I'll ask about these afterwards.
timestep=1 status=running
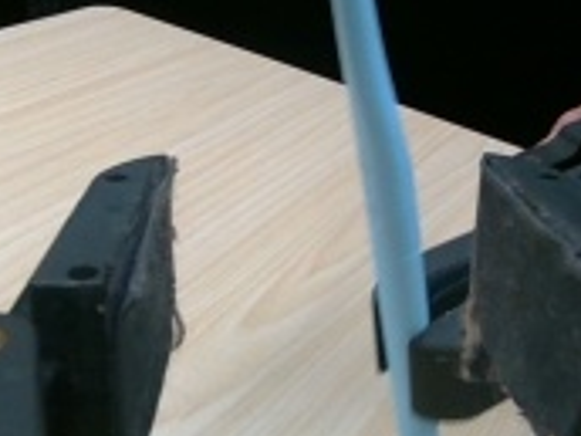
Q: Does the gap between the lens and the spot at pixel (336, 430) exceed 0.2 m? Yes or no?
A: yes
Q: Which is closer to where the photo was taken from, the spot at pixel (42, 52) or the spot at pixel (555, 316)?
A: the spot at pixel (555, 316)
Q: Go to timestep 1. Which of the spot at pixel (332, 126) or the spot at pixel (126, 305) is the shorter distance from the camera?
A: the spot at pixel (126, 305)
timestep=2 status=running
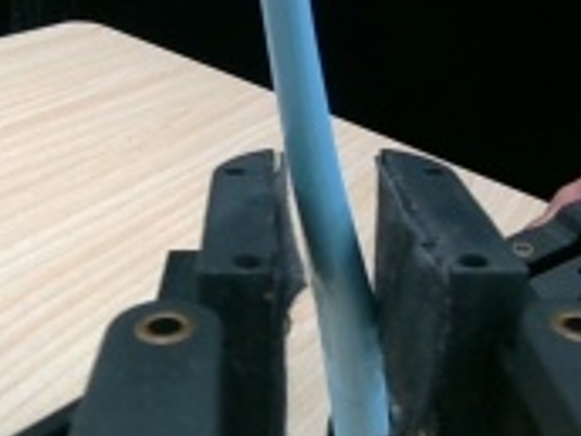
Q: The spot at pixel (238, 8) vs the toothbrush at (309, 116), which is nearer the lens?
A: the toothbrush at (309, 116)
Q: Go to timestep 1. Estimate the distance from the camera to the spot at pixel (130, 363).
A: 0.080 m
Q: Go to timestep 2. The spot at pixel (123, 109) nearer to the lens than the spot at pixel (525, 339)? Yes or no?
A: no
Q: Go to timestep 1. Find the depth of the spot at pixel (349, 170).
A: 0.436 m
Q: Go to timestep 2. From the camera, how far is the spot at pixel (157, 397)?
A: 0.063 m
